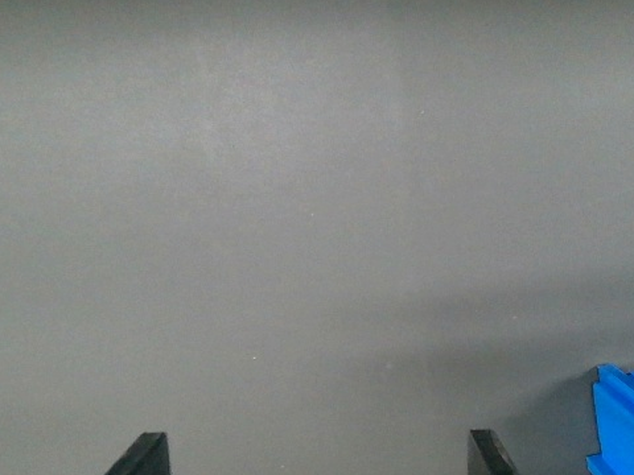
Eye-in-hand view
**Can you tell how far the spot at (x=231, y=359) is from the camera? Use inches.**
approximately 24.0 inches

**Can you tell how far the spot at (x=252, y=317) is from the camera? Use inches.**
approximately 23.6 inches

**Can you tell how far the spot at (x=448, y=5) is from the camera? Use inches.**
approximately 21.4 inches

**Can you tell how far the spot at (x=118, y=181) is from the camera? Use inches.**
approximately 23.4 inches

**Can you tell how far the spot at (x=482, y=186) is from the camera? Use inches.**
approximately 22.1 inches

**Can you tell how far the spot at (x=223, y=60) is from the camera? Use inches.**
approximately 22.4 inches

**How far is it from the spot at (x=279, y=123) over to the spot at (x=448, y=5)? Use inches.**
approximately 8.5 inches

**Estimate depth: the spot at (x=279, y=123). Use inches.**
approximately 22.5 inches

